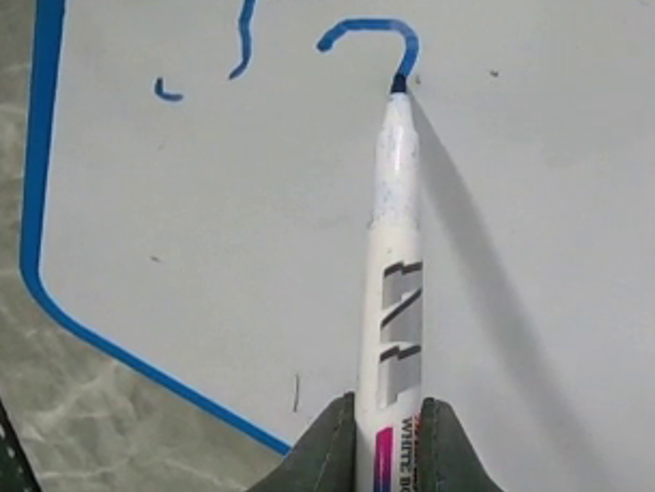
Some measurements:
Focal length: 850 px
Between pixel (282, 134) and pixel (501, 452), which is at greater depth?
Pixel (501, 452)
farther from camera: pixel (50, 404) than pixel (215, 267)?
Yes
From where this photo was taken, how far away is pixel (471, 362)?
0.197 m
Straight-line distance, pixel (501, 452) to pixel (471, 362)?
0.032 m
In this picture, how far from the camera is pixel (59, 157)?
0.209 m
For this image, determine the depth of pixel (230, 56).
0.169 m
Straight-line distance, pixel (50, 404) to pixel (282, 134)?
0.234 m
